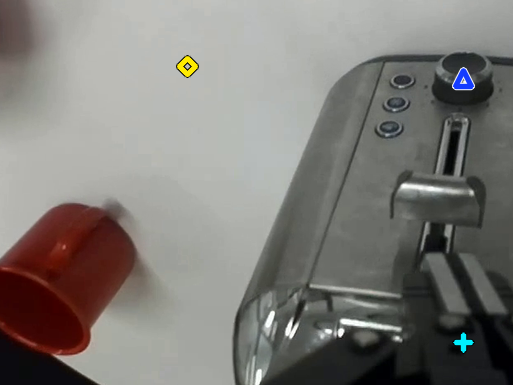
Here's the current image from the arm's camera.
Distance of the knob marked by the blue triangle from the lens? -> 27.3 cm
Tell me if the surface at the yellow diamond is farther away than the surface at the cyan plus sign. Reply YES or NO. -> YES
